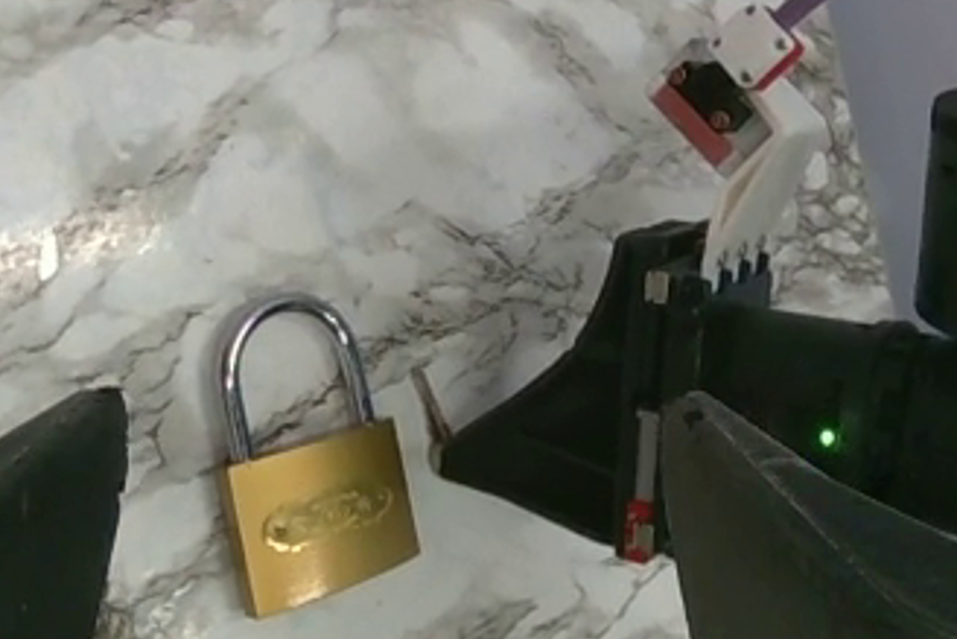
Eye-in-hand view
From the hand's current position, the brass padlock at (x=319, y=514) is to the left.
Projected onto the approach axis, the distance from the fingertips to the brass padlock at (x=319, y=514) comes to 9.9 centimeters.
